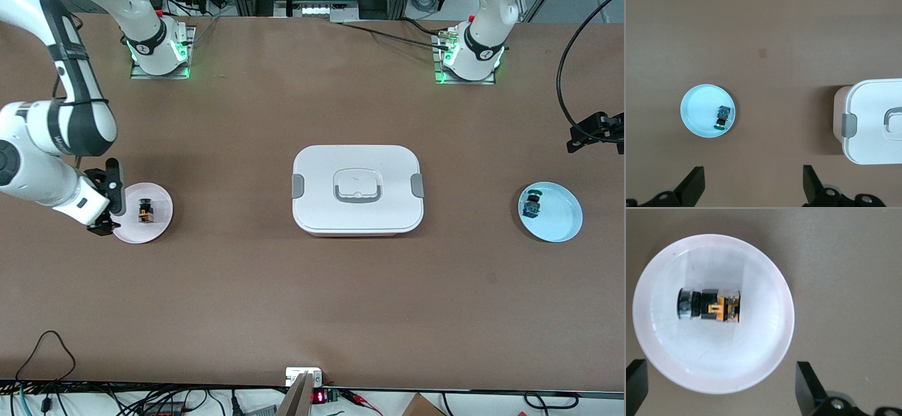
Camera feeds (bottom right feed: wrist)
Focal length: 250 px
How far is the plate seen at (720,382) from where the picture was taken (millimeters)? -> 301 millimeters
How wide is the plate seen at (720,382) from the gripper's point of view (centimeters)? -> 18.8 centimeters
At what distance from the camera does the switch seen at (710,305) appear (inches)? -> 10.5 inches
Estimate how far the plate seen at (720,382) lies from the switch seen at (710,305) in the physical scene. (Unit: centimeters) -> 10.3 centimeters
